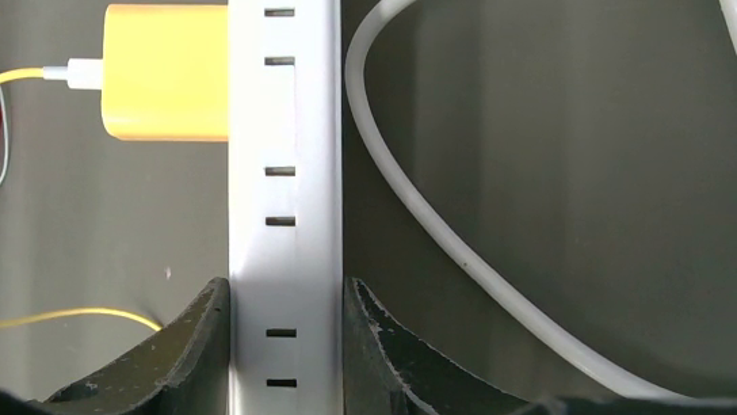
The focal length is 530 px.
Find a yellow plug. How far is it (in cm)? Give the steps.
Pixel: (165, 52)
Opposite edges: (165, 6), (165, 139)
Apparent size = 139 - 6 = 133 px
Physical size: about 4.3 cm
Depth = focal length * physical size / apparent size = 530 * 4.3 / 133 = 17.1 cm
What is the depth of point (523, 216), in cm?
15.7
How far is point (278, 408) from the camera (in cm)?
14.0
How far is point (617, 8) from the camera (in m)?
0.139
